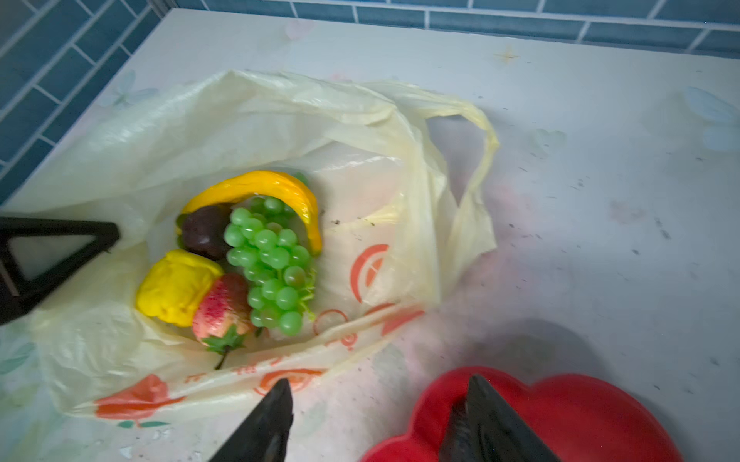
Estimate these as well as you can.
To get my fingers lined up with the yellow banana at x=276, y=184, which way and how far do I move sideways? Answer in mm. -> left: 103 mm
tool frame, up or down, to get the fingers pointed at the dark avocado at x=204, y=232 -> down
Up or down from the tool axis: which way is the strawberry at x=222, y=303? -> down
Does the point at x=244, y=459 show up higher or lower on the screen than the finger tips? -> lower
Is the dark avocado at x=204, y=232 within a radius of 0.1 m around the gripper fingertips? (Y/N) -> N
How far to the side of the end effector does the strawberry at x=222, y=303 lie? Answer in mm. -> left: 136 mm
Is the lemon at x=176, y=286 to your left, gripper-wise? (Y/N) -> Y
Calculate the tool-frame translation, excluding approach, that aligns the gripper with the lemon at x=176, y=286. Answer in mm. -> left: 184 mm, down: 57 mm
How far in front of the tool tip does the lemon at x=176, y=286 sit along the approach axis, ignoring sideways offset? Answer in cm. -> around 13.3 cm
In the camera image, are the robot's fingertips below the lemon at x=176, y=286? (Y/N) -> Y
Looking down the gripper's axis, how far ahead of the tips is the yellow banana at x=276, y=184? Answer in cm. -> around 20.4 cm
